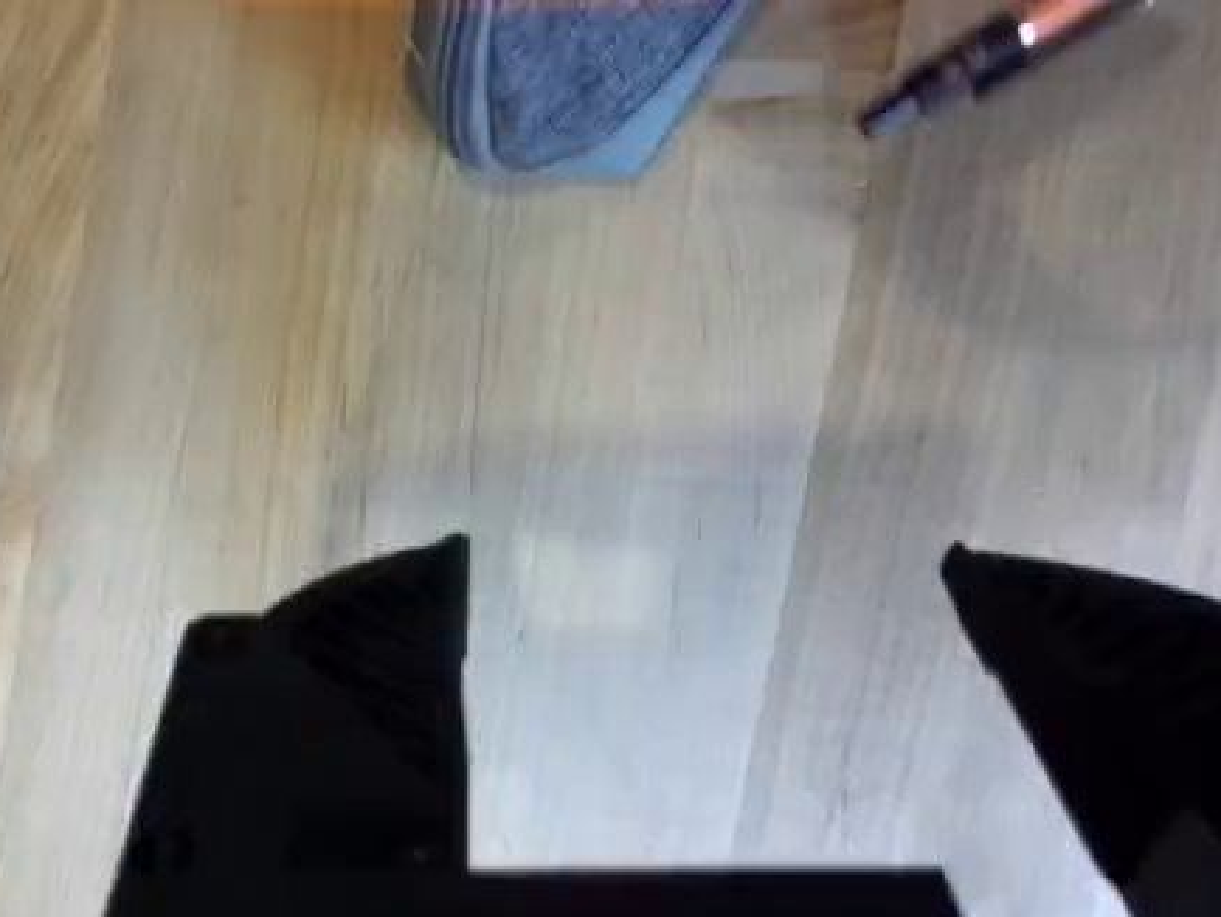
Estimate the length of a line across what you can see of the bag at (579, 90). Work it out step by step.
True size ≈ 7.5 cm
Endpoints: (414, 90), (699, 90)
Apparent size = 699 - 414 = 285 px
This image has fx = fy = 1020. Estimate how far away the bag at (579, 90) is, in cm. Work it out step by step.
Depth = focal length · true size / apparent size = 1020 · 7.5 / 285 = 26.8 cm
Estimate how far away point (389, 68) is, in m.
0.30
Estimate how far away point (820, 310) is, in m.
0.28
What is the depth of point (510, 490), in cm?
29.6
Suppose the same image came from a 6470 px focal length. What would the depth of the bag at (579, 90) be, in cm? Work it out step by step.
Depth = focal length · true size / apparent size = 6470 · 7.5 / 285 = 170.3 cm
